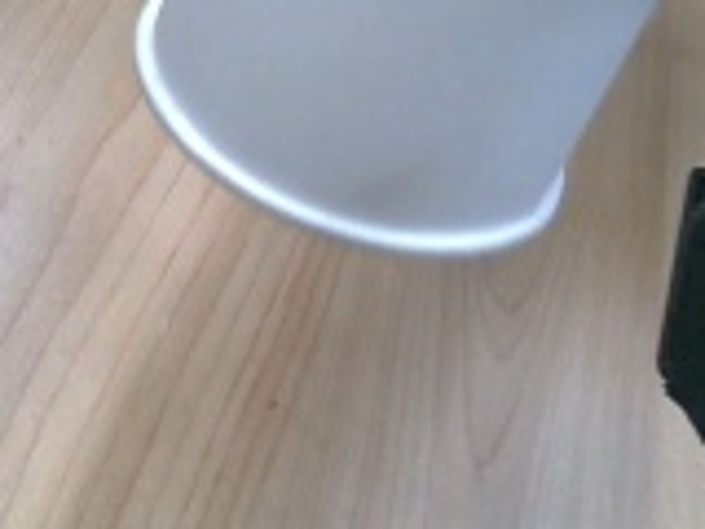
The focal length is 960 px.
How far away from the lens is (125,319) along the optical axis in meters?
0.21

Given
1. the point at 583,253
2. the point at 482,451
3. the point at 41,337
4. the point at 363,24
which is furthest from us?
the point at 583,253

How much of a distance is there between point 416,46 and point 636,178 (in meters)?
0.21

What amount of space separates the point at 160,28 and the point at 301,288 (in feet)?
0.36

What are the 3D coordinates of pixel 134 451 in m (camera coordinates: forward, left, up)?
(0.201, 0.047, -0.040)

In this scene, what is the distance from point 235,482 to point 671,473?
0.12 metres

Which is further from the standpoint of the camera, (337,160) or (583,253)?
(583,253)

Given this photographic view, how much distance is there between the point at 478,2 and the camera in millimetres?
116

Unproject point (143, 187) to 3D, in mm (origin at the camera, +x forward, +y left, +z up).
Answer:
(235, 53, 19)

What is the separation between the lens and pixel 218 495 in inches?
8.04

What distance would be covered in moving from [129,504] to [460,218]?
0.10 metres

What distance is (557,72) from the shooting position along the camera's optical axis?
4.99 inches

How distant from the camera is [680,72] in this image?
13.69 inches

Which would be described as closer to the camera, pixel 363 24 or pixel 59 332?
pixel 363 24

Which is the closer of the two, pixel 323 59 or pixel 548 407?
pixel 323 59

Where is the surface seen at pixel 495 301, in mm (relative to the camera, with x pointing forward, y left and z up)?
(262, -37, -10)

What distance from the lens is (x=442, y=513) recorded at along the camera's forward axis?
224 millimetres

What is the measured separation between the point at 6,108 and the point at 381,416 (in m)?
0.12

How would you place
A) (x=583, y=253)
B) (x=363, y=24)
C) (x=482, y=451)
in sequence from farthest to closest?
(x=583, y=253) > (x=482, y=451) > (x=363, y=24)

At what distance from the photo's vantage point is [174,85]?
5.42 inches

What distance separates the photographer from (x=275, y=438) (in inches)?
8.51

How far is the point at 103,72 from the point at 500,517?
0.489ft

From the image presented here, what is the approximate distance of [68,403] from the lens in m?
0.20
